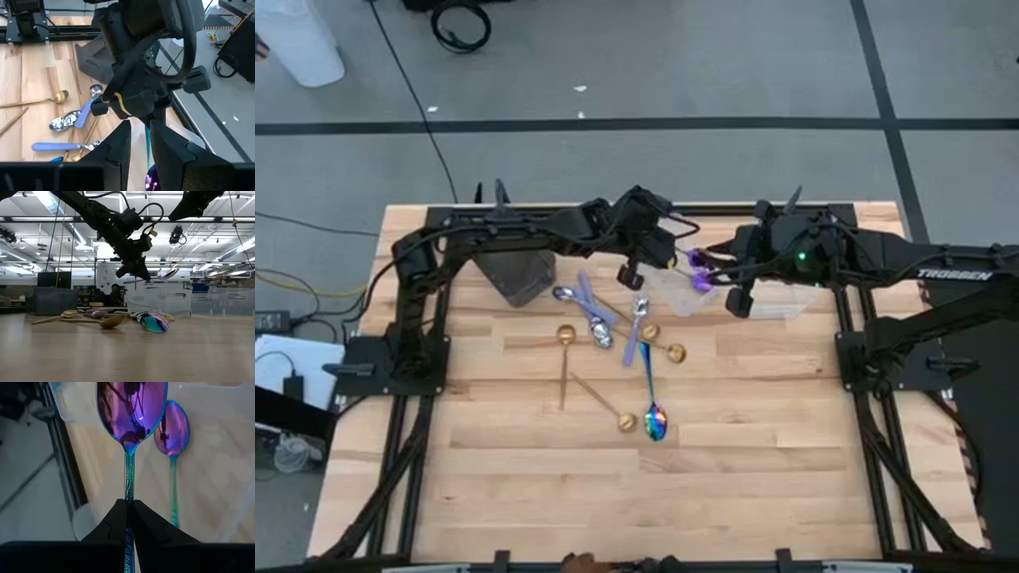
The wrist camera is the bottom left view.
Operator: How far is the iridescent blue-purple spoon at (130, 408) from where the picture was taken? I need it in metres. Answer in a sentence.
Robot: The iridescent blue-purple spoon at (130, 408) sits 0.100 metres from the camera.
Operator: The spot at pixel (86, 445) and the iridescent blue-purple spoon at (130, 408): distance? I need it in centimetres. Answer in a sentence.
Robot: The spot at pixel (86, 445) and the iridescent blue-purple spoon at (130, 408) are 23.1 centimetres apart.
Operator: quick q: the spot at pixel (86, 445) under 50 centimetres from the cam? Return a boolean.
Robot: True
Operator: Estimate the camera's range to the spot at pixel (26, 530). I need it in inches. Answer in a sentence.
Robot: The range from the camera to the spot at pixel (26, 530) is 80.4 inches.
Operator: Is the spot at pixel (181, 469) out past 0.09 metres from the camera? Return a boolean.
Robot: True
